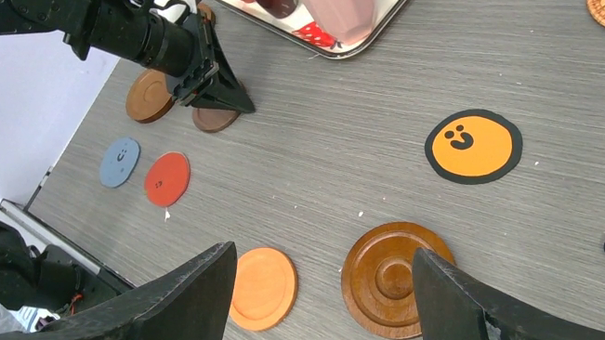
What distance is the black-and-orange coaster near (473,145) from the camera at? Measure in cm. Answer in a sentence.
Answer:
From the look of it, the black-and-orange coaster near (473,145) is 39.6 centimeters from the camera.
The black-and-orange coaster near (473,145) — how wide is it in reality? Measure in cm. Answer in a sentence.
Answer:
Side to side, the width of the black-and-orange coaster near (473,145) is about 9.0 centimeters.
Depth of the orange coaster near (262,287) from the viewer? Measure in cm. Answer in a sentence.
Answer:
From the lens, the orange coaster near (262,287) is about 43.3 centimeters away.
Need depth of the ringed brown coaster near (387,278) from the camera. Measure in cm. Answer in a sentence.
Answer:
From the look of it, the ringed brown coaster near (387,278) is 38.0 centimeters from the camera.
